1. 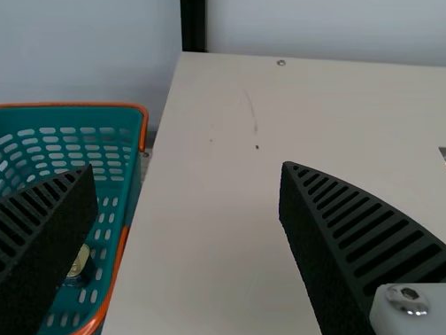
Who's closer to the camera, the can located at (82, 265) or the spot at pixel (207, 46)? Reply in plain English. Comparing the can located at (82, 265) with the spot at pixel (207, 46), the nearer to the camera is the can located at (82, 265).
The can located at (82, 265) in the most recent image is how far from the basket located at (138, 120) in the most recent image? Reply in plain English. The Euclidean distance from the basket located at (138, 120) in the most recent image to the can located at (82, 265) in the most recent image measures 23.0 centimeters.
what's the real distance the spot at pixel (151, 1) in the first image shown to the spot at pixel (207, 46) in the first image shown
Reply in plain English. The straight-line distance between the spot at pixel (151, 1) in the first image shown and the spot at pixel (207, 46) in the first image shown is 12.0 centimeters.
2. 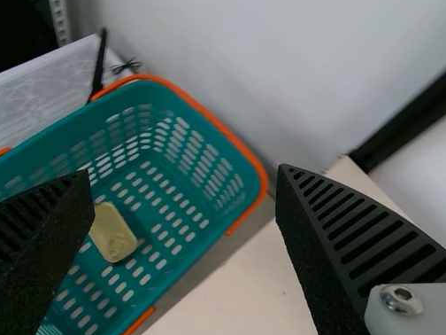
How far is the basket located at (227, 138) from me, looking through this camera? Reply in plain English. Seen from the camera, the basket located at (227, 138) lies at a depth of 53.7 centimeters.
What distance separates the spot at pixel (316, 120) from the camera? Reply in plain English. The distance from the camera to the spot at pixel (316, 120) is 59.2 centimeters.
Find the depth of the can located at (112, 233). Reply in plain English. From the lens, the can located at (112, 233) is about 55.3 centimeters away.
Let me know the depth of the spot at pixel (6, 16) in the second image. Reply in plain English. The depth at the spot at pixel (6, 16) in the second image is 106.0 centimeters.
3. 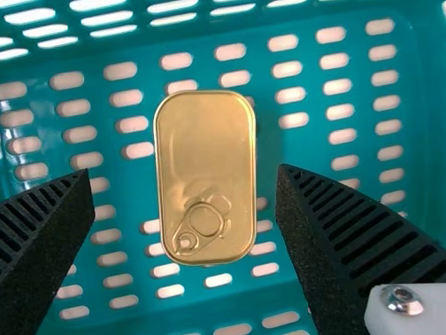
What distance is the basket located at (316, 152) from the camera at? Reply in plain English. From the lens, the basket located at (316, 152) is about 25.9 centimeters away.
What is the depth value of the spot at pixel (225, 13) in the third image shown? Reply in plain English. As far as I can tell, the spot at pixel (225, 13) in the third image shown is 20.0 centimeters from the camera.
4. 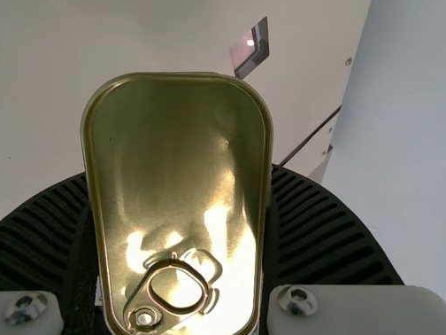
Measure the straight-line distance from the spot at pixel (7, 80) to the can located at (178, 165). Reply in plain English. A string stretched from the spot at pixel (7, 80) to the can located at (178, 165) would measure 16.1 centimeters.
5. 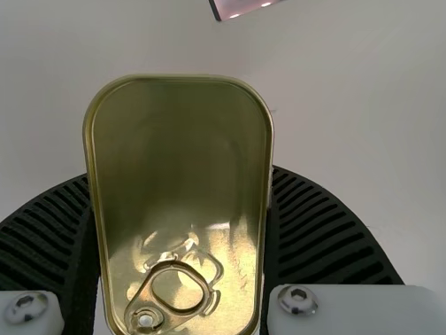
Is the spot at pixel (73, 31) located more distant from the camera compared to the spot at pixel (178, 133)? yes
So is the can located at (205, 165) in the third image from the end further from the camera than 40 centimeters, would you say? no
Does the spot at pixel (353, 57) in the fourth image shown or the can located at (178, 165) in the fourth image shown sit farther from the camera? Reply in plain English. As for the spot at pixel (353, 57) in the fourth image shown and the can located at (178, 165) in the fourth image shown, the farther away is the spot at pixel (353, 57) in the fourth image shown.
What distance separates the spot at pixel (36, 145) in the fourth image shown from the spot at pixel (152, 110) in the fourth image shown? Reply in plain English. Going straight from the spot at pixel (36, 145) in the fourth image shown to the spot at pixel (152, 110) in the fourth image shown covers 19.2 centimeters.
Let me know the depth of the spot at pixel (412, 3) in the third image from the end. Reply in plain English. From where the picture was taken, the spot at pixel (412, 3) in the third image from the end is about 23.1 centimeters away.
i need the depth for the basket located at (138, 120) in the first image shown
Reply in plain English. The basket located at (138, 120) in the first image shown sits 50.8 centimeters from the camera.
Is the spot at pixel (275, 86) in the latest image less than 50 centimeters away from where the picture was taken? yes
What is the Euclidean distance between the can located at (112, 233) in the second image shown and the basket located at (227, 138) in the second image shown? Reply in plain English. Measured point to point, the can located at (112, 233) in the second image shown and the basket located at (227, 138) in the second image shown are 24.0 centimeters apart.
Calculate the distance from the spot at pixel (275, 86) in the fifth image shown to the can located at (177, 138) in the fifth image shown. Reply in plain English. Going straight from the spot at pixel (275, 86) in the fifth image shown to the can located at (177, 138) in the fifth image shown covers 17.3 centimeters.
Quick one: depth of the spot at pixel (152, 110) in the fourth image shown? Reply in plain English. The spot at pixel (152, 110) in the fourth image shown sits 9.8 centimeters from the camera.
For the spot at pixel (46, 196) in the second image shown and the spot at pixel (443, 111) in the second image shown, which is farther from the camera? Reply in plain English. Between the spot at pixel (46, 196) in the second image shown and the spot at pixel (443, 111) in the second image shown, the object deeper in the scene is the spot at pixel (443, 111) in the second image shown.
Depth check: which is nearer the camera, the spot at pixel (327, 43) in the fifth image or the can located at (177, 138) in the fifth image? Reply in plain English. Between the can located at (177, 138) in the fifth image and the spot at pixel (327, 43) in the fifth image, the nearer to the camera turns out to be the can located at (177, 138) in the fifth image.
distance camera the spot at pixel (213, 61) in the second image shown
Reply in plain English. The spot at pixel (213, 61) in the second image shown appears at a camera distance of 70.5 centimeters.
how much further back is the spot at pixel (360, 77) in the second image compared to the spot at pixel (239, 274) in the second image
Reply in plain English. Depth-wise, the spot at pixel (360, 77) in the second image exceeds the spot at pixel (239, 274) in the second image by 9.6 centimeters.
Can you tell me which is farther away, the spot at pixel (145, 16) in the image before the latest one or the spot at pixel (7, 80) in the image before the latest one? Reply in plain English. Comparing how far the spot at pixel (145, 16) in the image before the latest one and the spot at pixel (7, 80) in the image before the latest one are from the camera, the farther is the spot at pixel (145, 16) in the image before the latest one.
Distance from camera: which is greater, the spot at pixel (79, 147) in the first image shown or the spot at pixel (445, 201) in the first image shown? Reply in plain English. Of the pair the spot at pixel (79, 147) in the first image shown and the spot at pixel (445, 201) in the first image shown, the one farther out is the spot at pixel (79, 147) in the first image shown.
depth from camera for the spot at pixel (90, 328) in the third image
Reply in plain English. From the lens, the spot at pixel (90, 328) in the third image is about 25.4 centimeters away.
